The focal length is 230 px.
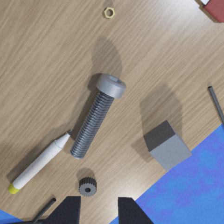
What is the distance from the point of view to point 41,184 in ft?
1.039

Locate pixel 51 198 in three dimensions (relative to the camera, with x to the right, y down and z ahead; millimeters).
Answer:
(-89, 126, 328)

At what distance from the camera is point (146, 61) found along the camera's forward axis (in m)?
0.255

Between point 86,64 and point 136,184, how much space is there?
184mm

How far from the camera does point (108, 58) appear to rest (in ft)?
0.822

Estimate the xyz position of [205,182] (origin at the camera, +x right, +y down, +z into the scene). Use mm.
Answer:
(135, 102, 332)

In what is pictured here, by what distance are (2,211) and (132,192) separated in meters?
0.195

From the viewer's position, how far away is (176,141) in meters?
0.256

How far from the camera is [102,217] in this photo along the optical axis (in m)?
0.349

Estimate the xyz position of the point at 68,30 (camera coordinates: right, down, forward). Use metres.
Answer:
(-0.045, -0.085, 0.236)

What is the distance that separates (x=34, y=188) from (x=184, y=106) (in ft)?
0.764

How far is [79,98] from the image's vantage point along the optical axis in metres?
0.267

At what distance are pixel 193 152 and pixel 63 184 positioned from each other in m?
0.186

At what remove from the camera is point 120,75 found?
0.851 ft

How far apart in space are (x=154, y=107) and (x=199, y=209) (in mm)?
191

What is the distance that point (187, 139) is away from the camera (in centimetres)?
29.9

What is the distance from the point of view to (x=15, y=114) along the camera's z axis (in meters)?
0.271
